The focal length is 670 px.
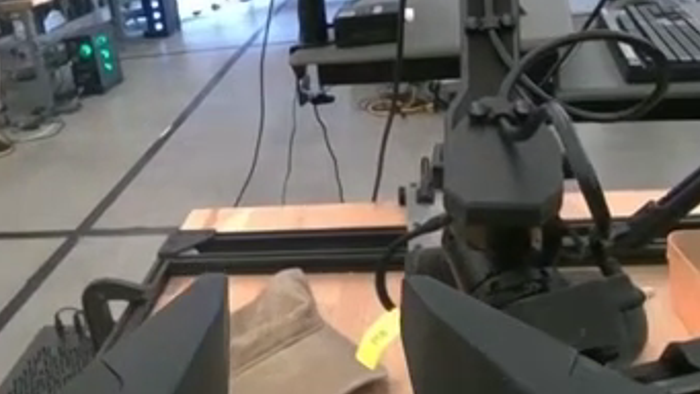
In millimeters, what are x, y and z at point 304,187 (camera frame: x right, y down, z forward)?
(-224, -45, 3183)

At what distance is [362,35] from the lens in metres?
1.185

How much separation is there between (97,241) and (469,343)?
298.2cm

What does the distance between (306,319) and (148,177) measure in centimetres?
305.9

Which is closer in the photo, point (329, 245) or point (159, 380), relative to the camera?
point (159, 380)

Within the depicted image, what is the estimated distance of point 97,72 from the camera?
16.873ft

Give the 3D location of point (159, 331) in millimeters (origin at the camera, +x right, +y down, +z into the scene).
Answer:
(-24, 17, 82)

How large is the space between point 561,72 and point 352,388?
79.9 cm

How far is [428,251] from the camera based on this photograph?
68.6 centimetres

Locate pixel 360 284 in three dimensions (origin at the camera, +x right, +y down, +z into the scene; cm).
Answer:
(0.8, 9.5, 74.5)

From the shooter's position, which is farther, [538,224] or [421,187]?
[421,187]

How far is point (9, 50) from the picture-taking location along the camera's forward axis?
4.532 meters

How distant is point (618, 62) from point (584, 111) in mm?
146

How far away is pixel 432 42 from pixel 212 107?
353.0cm

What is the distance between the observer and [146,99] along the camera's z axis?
4.916 metres

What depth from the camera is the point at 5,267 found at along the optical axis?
8.765 ft

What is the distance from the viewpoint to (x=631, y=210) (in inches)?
33.37

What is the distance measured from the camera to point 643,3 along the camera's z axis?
1474 mm

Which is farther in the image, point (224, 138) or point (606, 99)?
point (224, 138)

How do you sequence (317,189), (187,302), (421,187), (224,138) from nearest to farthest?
(187,302) → (421,187) → (317,189) → (224,138)

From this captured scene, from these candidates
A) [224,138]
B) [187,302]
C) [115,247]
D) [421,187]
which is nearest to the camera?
[187,302]

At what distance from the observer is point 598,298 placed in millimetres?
340

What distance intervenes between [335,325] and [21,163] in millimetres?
3770
